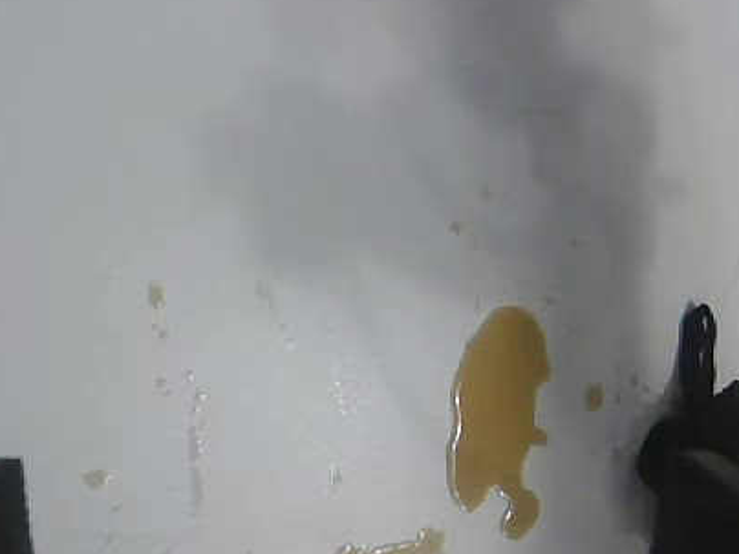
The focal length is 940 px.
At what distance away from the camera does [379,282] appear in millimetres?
305

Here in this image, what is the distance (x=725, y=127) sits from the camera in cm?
40.9

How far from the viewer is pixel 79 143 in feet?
0.808

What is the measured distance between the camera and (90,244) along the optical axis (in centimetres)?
24.9

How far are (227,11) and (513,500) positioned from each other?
197mm

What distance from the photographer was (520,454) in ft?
1.136

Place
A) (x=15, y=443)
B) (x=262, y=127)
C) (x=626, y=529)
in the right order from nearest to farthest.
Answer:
(x=15, y=443) < (x=262, y=127) < (x=626, y=529)

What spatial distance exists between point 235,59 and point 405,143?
0.065 meters

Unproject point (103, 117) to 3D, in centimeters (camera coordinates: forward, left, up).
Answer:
(25.0, 7.1, 4.2)

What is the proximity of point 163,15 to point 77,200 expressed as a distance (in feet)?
0.185

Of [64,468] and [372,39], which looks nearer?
[64,468]

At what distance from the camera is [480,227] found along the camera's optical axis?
33.0cm

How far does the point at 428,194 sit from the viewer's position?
1.036ft

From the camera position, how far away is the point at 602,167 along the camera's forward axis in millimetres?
366

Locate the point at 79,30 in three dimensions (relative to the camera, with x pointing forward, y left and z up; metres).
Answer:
(0.246, 0.075, 0.064)

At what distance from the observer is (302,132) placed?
0.286m

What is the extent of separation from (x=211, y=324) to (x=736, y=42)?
0.272 metres

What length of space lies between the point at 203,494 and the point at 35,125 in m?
0.113

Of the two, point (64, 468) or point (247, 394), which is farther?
point (247, 394)

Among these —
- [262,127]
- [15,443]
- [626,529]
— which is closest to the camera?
[15,443]

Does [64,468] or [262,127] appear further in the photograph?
[262,127]

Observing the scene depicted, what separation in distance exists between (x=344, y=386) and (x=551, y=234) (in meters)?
0.105

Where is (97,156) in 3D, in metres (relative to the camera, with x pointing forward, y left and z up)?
(0.249, 0.072, 0.032)
